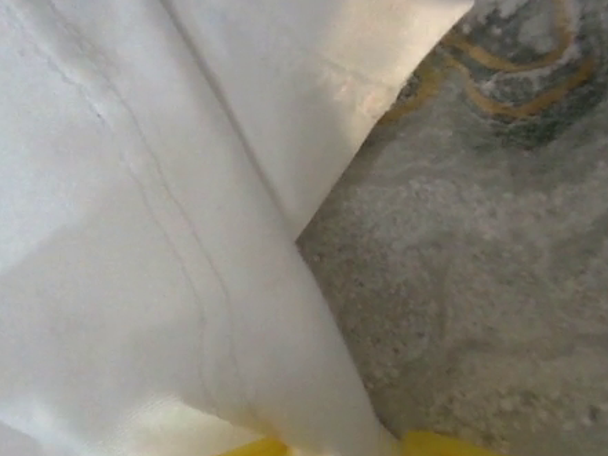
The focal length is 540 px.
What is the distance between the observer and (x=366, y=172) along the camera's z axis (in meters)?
0.085

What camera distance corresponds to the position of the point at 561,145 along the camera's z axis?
0.072 meters

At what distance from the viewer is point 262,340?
9.5 cm

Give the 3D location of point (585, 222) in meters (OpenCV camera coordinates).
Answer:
(0.039, -0.001, 0.072)

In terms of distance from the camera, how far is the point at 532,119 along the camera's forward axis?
73mm

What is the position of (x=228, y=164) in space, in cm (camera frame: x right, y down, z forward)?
(-1.2, -1.0, 9.1)

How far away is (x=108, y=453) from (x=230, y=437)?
3.2 cm

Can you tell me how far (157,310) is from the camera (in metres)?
0.104

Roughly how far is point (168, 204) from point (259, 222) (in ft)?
0.058

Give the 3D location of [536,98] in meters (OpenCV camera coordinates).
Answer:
(0.032, -0.018, 0.072)

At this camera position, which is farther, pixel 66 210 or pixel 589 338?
pixel 66 210

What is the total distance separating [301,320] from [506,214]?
3.8cm

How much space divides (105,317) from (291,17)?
6.8 cm

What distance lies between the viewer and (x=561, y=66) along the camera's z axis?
70 mm

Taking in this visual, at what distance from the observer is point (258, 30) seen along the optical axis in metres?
0.085

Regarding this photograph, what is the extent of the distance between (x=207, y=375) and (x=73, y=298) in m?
0.034

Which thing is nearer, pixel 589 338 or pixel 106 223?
pixel 589 338

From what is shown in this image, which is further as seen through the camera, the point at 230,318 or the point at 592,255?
the point at 230,318

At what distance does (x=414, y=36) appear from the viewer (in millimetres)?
77

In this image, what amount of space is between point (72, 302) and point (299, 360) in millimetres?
52

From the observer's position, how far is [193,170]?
0.307 feet
